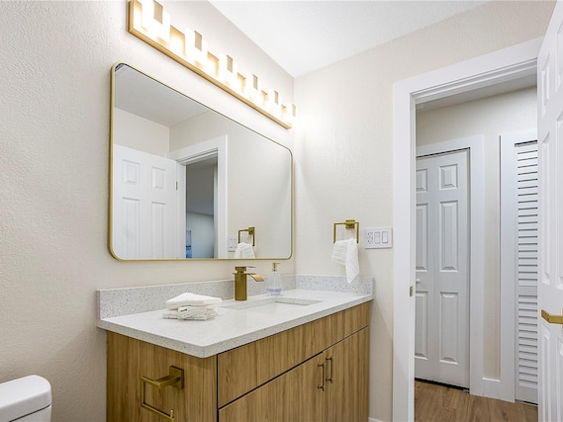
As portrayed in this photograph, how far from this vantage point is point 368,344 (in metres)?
2.09

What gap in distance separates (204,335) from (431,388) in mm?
2356

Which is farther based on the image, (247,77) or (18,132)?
(247,77)

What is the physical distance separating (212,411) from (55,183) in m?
0.89

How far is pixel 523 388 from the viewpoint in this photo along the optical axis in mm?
2447

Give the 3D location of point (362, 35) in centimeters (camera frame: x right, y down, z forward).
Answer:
(47, -101, 210)

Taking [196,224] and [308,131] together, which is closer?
[196,224]

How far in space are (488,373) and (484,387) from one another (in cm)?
11

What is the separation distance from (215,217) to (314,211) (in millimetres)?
761

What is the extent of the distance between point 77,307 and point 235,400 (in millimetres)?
637

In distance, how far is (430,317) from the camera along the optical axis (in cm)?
289

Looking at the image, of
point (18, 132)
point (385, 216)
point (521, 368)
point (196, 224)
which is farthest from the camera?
point (521, 368)

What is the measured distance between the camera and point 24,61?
3.89ft

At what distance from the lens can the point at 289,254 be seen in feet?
7.83

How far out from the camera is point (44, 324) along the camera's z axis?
1190 mm

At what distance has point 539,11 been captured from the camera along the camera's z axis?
1.70 m

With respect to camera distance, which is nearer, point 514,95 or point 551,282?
point 551,282

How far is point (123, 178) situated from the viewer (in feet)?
4.76

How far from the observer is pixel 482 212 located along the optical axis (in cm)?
266

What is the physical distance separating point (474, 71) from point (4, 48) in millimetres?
1994

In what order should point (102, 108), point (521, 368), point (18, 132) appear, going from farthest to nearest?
point (521, 368)
point (102, 108)
point (18, 132)

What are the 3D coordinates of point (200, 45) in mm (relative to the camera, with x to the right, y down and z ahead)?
(-389, -793, 1767)

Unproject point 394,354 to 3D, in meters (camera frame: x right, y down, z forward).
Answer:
(0.62, 0.79, 2.01)
